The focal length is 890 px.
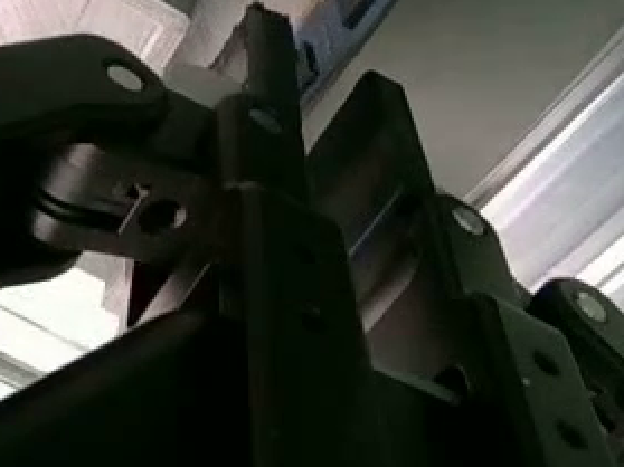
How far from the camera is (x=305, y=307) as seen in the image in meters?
0.09

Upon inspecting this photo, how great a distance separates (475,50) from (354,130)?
0.121 ft

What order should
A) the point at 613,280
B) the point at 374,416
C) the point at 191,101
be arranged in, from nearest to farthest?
the point at 374,416 < the point at 191,101 < the point at 613,280

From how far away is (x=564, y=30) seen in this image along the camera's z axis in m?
0.17

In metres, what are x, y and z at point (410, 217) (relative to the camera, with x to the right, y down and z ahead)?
(0.014, -0.002, 0.131)

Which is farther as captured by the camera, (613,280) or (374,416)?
(613,280)

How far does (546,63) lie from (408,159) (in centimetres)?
5.3

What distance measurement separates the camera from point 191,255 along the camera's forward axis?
4.57 inches

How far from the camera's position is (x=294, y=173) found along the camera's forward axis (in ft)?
0.37

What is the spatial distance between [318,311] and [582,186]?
0.417 ft

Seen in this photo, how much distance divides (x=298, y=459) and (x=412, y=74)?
118 millimetres

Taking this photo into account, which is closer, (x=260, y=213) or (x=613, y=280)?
(x=260, y=213)

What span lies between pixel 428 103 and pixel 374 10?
0.04 meters

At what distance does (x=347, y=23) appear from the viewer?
150mm

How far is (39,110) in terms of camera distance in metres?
0.10

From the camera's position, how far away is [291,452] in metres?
0.07

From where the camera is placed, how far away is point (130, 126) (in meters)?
0.11

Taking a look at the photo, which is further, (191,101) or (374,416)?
(191,101)

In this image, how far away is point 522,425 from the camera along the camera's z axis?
0.292ft

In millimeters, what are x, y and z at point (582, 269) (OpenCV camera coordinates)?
(63, 8, 215)

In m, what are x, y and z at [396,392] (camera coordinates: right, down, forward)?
(0.009, 0.016, 0.094)

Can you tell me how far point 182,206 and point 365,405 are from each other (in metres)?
0.04

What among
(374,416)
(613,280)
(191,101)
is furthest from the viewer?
(613,280)
